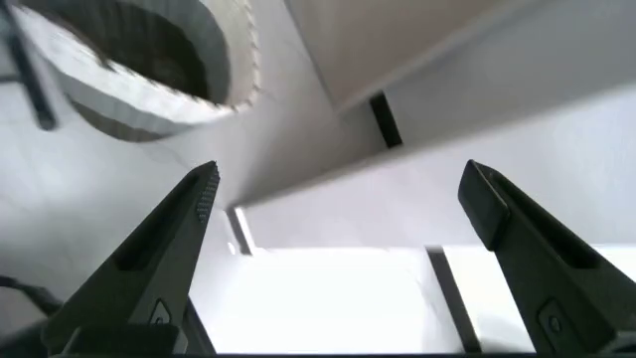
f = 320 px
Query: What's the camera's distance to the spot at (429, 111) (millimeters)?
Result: 1193
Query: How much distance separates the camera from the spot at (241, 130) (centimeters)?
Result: 113.8
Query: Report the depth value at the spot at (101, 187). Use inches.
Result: 33.6
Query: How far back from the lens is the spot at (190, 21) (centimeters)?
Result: 88.3
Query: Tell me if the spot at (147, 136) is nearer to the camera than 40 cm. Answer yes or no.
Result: no
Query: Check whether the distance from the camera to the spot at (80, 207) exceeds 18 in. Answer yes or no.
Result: yes
